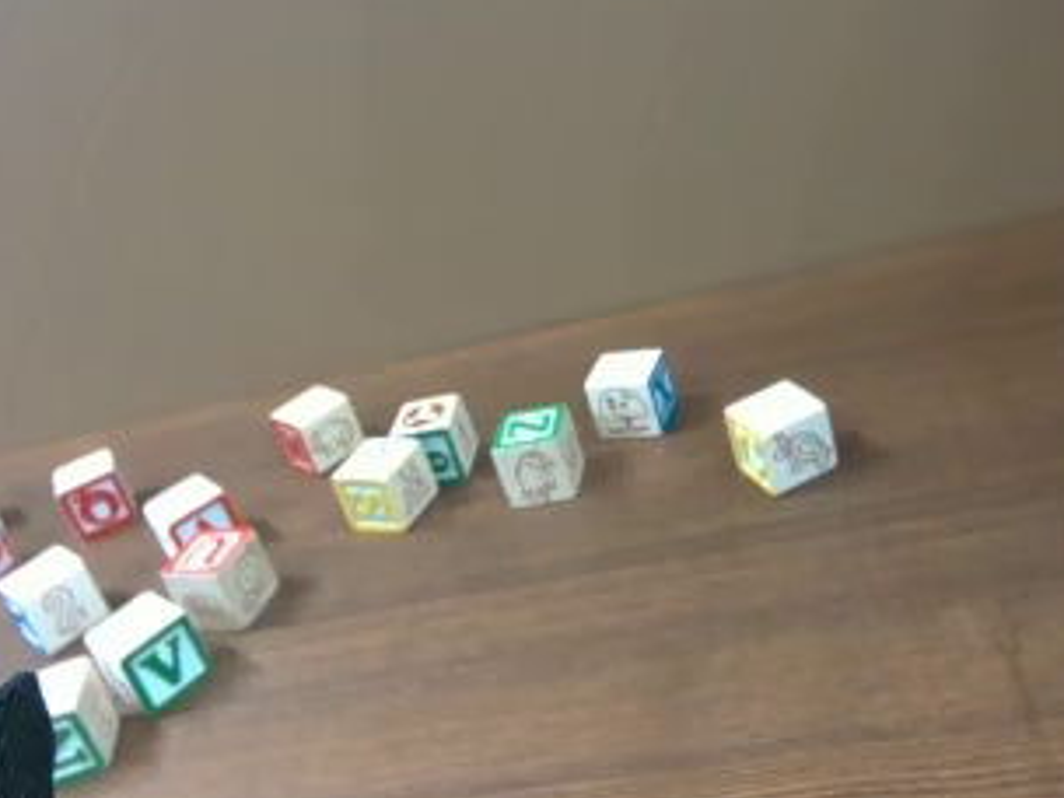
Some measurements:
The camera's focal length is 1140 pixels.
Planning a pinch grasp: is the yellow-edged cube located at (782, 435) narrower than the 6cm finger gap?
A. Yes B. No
A
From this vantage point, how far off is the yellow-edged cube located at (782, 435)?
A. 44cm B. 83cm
A
